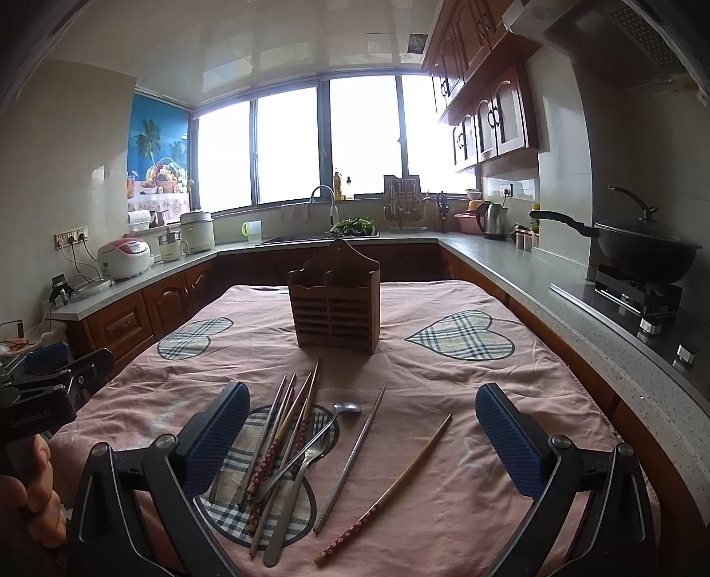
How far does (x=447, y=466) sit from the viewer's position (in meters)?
0.227

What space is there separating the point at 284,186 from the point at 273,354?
2.155 metres

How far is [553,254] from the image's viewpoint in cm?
82.8

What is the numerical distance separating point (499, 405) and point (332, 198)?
2.014 meters

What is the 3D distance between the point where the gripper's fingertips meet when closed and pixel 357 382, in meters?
0.263

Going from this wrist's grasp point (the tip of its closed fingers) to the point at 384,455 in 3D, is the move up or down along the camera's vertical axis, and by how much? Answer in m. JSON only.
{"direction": "down", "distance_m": 0.122}

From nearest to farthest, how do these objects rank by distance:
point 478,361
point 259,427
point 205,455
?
point 205,455
point 259,427
point 478,361

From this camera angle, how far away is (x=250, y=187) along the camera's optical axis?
2.211 metres

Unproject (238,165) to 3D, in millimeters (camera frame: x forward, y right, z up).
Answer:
(2145, -1149, 1308)

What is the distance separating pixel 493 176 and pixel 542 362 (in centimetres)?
194.8

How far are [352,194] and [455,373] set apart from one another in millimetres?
1972

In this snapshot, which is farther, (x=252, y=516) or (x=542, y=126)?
(x=542, y=126)

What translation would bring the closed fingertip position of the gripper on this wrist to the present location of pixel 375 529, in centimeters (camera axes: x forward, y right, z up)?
(4.3, 1.1, -15.2)

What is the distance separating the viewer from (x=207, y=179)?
7.205 feet

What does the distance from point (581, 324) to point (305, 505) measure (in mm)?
500

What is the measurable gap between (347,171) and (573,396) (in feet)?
7.479

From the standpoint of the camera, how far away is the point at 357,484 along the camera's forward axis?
222mm

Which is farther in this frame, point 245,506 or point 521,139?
point 521,139

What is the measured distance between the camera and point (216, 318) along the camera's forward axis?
24.62 inches

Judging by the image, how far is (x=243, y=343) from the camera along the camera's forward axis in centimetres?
50.3

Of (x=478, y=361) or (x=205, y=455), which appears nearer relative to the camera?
(x=205, y=455)

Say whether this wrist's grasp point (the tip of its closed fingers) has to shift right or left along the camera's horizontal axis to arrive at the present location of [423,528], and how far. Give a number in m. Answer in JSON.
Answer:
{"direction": "right", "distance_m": 0.051}

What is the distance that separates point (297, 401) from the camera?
33.4 cm

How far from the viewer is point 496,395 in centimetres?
9.5

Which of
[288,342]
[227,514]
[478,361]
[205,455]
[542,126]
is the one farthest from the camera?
[542,126]

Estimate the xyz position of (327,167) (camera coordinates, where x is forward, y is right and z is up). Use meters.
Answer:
(2.119, -0.282, 1.170)

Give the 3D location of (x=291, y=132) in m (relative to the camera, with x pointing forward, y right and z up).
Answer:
(2.040, -0.622, 1.544)
